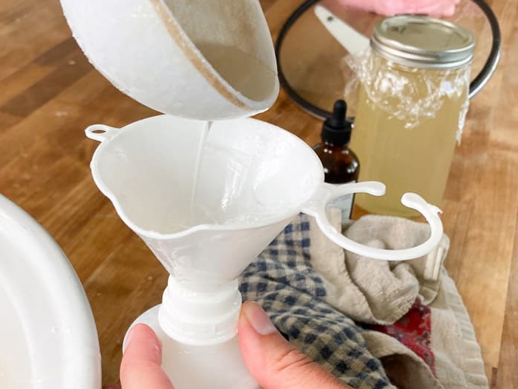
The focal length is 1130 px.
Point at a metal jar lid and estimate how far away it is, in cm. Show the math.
Location: (423, 42)
Edges: (372, 35), (473, 49)
Span in pixels = √((473 − 372)² + (49 − 35)²) = 102 px
Real span ≈ 8.2 cm
Depth = focal length × real span / span in pixels = 1130 × 8.2 / 102 = 90.8 cm
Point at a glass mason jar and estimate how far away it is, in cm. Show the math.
Location: (410, 109)
Edges: (392, 214), (426, 17)
Span in pixels = √((426 − 392)² + (214 − 17)²) = 200 px
Real span ≈ 16.6 cm
Depth = focal length × real span / span in pixels = 1130 × 16.6 / 200 = 93.8 cm
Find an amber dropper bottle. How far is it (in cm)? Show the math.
Location: (338, 154)
Edges: (336, 101), (343, 218)
Span in pixels = √((343 − 336)² + (218 − 101)²) = 117 px
Real span ≈ 9.4 cm
Depth = focal length × real span / span in pixels = 1130 × 9.4 / 117 = 90.8 cm
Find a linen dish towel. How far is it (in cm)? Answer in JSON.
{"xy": [377, 328], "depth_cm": 85.4}
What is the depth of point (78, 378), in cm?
61.9
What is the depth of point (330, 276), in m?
0.87
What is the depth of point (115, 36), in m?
0.57
